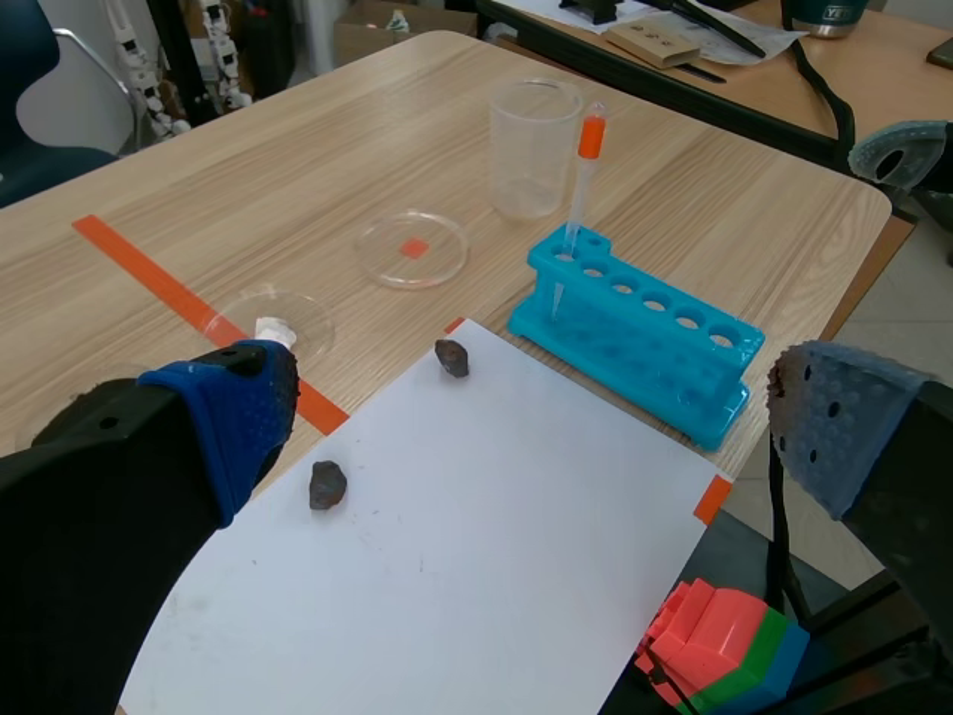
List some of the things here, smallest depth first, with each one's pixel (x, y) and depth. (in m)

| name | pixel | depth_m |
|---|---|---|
| dark brown rock | [328, 486] | 0.319 |
| plastic pipette | [594, 121] | 0.320 |
| white paper sheet | [504, 538] | 0.324 |
| blue test tube rack | [681, 358] | 0.363 |
| clear petri dish | [81, 385] | 0.379 |
| dark brown rock | [453, 358] | 0.383 |
| white chunk | [277, 329] | 0.401 |
| clear petri dish | [256, 312] | 0.428 |
| clear plastic cup | [533, 121] | 0.439 |
| clear petri dish | [408, 249] | 0.481 |
| cardboard box | [645, 39] | 0.825 |
| white paper sheet | [715, 48] | 0.830 |

